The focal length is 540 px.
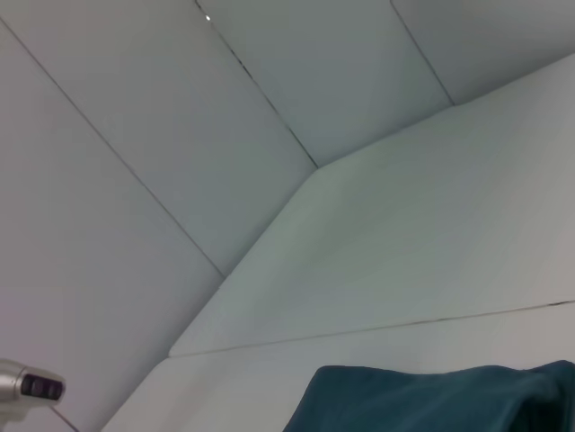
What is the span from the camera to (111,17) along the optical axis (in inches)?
41.11

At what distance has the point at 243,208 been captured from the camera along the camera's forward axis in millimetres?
1162

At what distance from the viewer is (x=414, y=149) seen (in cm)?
98.4

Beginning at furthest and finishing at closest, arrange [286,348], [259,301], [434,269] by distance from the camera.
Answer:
[259,301]
[286,348]
[434,269]

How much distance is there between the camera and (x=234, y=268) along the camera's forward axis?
112.3cm

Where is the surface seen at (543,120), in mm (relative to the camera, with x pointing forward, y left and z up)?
(747, -341, 133)

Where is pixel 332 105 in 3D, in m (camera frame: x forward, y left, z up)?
(1.170, -0.087, 0.241)

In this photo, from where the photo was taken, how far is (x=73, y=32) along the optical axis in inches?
39.02

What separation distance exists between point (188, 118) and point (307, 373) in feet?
2.195

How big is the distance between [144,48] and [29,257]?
0.462 m

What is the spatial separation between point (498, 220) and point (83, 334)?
680 mm

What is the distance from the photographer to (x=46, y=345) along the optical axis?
0.876 meters

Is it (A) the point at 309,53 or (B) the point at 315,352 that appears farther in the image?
(A) the point at 309,53

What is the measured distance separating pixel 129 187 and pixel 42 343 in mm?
305

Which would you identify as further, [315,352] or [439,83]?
[439,83]

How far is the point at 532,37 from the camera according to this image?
0.891m

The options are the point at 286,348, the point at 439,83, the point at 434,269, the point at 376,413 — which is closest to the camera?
the point at 376,413

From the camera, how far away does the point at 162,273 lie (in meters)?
1.021

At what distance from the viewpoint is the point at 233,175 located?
115.9 cm

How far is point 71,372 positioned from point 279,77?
0.712 m

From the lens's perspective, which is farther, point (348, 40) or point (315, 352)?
point (348, 40)

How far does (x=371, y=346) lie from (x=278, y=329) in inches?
8.12

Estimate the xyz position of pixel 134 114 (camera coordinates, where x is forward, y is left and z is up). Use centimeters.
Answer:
(104.0, 30.1, 19.6)
